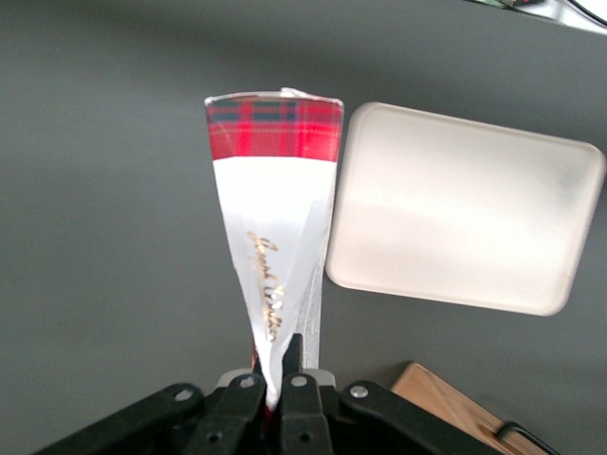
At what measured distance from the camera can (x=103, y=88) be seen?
0.483 meters

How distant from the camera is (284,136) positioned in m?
0.124

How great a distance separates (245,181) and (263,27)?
1.441 ft

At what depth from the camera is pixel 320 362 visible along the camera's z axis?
571 millimetres

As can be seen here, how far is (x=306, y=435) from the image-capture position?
0.277 ft

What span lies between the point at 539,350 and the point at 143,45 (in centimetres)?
73.9

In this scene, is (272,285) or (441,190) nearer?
(272,285)

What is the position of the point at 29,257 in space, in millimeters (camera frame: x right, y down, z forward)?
(-391, 35, 517)

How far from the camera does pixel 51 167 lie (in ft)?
1.631

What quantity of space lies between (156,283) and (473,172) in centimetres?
48.8

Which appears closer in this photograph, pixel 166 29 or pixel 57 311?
pixel 166 29

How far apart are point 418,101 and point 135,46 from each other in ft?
1.267

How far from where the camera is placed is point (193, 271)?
53.4cm

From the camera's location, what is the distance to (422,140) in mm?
519

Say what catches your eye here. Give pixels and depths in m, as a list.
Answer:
- cream-white tray [464,205]: 0.539 m
- box [276,218]: 0.124 m

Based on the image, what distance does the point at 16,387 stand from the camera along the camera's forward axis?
1.805 feet

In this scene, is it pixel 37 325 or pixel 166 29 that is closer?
pixel 166 29

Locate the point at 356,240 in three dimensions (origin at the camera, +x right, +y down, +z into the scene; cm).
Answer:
(7.3, 1.1, 53.6)
